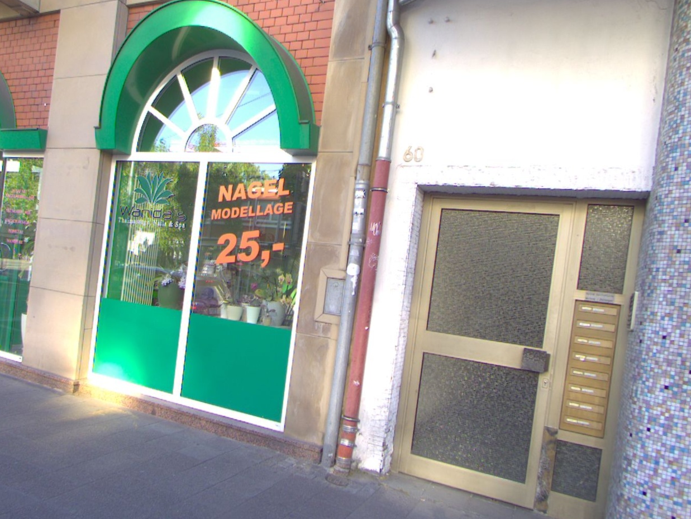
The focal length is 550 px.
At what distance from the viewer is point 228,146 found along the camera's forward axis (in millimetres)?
5004

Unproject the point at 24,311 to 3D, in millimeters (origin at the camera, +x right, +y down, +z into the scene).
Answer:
(-3888, 592, 6241)

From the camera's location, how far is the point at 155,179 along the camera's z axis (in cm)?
526

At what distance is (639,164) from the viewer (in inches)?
154

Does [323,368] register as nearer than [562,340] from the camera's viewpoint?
No

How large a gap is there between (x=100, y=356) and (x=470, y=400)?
360 cm

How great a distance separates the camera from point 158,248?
6106 millimetres

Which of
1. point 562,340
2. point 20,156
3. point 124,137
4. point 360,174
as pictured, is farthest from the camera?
point 20,156

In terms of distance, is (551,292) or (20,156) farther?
(20,156)

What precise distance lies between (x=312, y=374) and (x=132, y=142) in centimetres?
290

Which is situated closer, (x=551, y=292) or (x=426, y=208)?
(x=551, y=292)

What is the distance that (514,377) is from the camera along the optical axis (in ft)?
13.9

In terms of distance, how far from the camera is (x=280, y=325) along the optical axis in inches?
204

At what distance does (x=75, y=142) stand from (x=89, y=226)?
34.9 inches

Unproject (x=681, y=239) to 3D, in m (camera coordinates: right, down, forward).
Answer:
(1.90, -0.10, 3.43)

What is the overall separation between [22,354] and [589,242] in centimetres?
583

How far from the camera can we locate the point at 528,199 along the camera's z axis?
434cm

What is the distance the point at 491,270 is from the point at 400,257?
69cm

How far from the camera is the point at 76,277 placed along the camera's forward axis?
5354mm

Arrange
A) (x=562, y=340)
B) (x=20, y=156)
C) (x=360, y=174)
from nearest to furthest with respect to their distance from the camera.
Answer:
(x=562, y=340) → (x=360, y=174) → (x=20, y=156)

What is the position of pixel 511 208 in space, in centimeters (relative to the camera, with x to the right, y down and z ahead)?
(123, -36, 437)

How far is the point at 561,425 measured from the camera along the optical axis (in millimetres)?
4075

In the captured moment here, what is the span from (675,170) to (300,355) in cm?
276
